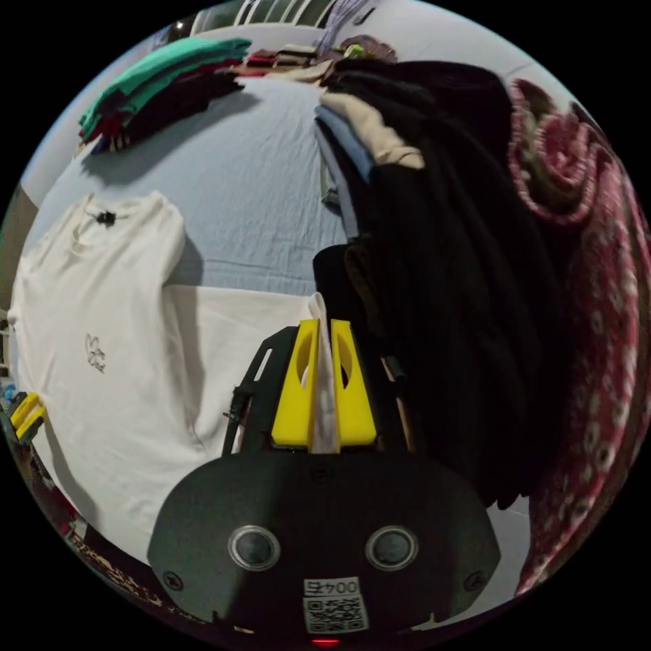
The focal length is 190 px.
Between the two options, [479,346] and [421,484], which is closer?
[421,484]

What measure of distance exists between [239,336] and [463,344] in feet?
0.637

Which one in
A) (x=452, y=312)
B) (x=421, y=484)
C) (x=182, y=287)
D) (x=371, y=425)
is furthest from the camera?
(x=182, y=287)

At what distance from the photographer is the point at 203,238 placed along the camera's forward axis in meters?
0.187

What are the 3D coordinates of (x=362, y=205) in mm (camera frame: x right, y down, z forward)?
(43, -151, 197)

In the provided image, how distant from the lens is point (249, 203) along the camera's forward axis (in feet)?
0.681

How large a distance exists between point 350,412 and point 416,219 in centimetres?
11.0

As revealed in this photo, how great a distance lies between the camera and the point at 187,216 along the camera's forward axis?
18.1 cm

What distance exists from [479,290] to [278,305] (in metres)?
0.185

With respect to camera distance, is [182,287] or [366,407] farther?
[182,287]

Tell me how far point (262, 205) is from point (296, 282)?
0.394 feet

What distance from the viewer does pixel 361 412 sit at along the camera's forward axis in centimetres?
6.8

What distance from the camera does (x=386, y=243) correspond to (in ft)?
0.390

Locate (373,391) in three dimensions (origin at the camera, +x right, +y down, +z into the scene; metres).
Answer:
(0.020, 0.025, 0.076)

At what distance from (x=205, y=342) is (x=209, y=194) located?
0.202 m

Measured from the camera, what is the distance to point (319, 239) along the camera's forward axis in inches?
9.16

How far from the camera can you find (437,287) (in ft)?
0.305

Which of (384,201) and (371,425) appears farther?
(384,201)

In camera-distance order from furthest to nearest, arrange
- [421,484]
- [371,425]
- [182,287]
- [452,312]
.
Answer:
[182,287]
[452,312]
[371,425]
[421,484]

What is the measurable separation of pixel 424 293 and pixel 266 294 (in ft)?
0.531

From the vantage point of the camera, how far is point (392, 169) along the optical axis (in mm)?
96

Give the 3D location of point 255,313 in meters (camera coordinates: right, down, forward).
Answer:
(-0.077, -0.019, 0.195)

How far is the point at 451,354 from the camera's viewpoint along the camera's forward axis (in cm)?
9.1
